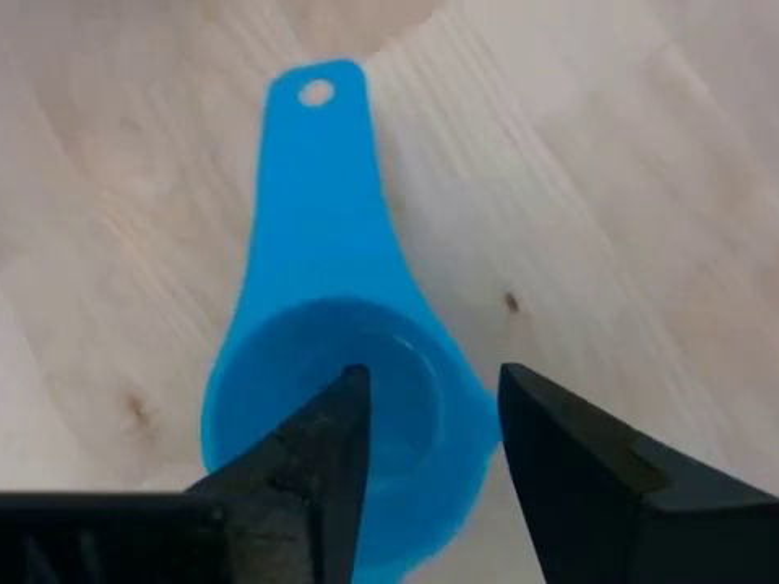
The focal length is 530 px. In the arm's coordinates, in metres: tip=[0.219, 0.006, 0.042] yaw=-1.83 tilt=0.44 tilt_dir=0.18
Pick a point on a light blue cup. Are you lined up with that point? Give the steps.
Light blue cup: at (320, 211)
Going straight down, the gripper lands at: (451, 360)
Gap right in the picture ≈ -0.038 m
Gap up in the picture ≈ 0.045 m
Picture right, in the arm's axes = (cos(yaw), sin(yaw)) = (cos(-1.83), sin(-1.83)) = (-0.256, -0.967)
Picture up, in the arm's axes = (-sin(yaw), cos(yaw)) = (0.967, -0.256)
Move = gap right * picture right + gap up * picture up = -0.038 * (-0.256, -0.967) + 0.045 * (0.967, -0.256) = (0.053, 0.025) m
New position = tip + move = (0.219, 0.006) + (0.053, 0.025) = (0.272, 0.031) m
Length of the move = sqrt(0.053^2 + 0.025^2) = 0.059 m
Lined up (within 0.02 m)? 0.059 >= 0.02, so no
